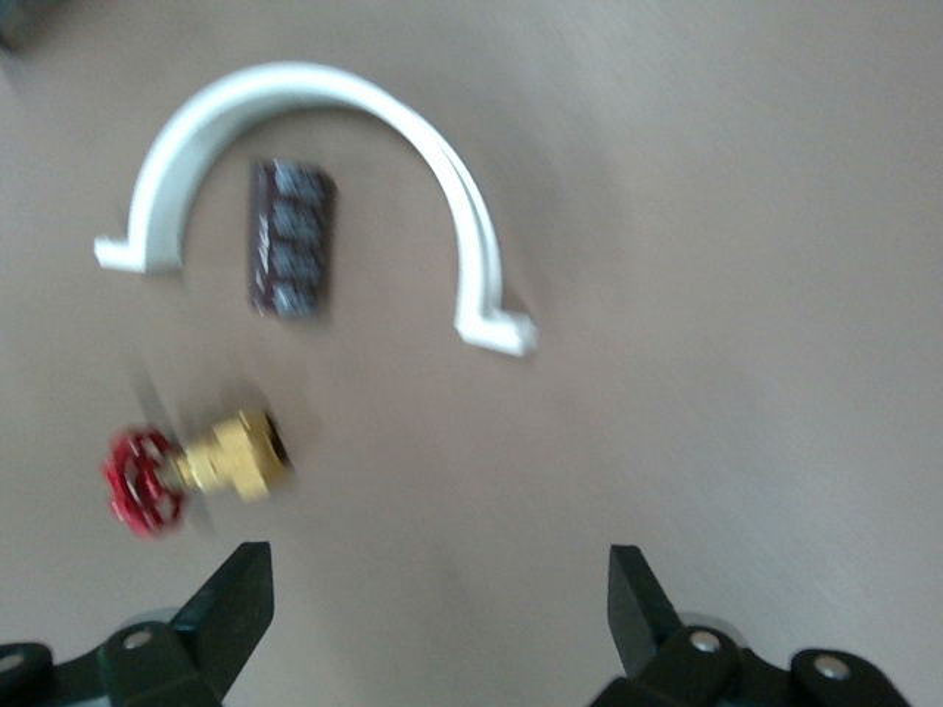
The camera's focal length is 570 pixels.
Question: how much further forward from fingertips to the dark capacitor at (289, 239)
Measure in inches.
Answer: 3.0in.

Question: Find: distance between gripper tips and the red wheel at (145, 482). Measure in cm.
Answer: 17.9cm.

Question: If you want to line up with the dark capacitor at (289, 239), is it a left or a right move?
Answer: Left.

